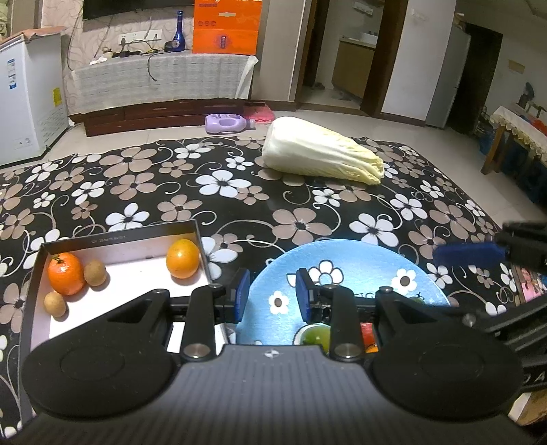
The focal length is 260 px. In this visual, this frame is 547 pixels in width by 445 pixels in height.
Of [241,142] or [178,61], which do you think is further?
[178,61]

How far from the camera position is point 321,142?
0.363 metres

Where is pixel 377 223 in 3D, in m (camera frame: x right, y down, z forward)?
(0.148, 0.012, 0.341)

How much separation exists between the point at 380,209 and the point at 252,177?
0.203 m

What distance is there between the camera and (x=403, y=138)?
7.079 ft

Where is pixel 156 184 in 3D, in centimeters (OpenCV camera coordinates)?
(-17.0, -4.5, 34.4)

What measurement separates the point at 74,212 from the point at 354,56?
3.402 metres

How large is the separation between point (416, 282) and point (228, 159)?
13.27 inches

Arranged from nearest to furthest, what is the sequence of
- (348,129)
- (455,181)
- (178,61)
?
(178,61) < (455,181) < (348,129)

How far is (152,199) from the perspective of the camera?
1.049ft

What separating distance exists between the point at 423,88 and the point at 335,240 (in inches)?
122.51

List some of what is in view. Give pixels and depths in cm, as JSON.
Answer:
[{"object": "green fruit", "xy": [316, 335], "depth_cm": 17.9}]

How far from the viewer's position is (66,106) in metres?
1.416

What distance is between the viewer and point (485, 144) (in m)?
2.522

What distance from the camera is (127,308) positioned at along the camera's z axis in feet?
0.264

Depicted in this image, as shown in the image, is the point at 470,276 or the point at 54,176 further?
the point at 54,176

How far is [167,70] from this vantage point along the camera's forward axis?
1311 mm

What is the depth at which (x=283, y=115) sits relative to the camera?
202.0cm
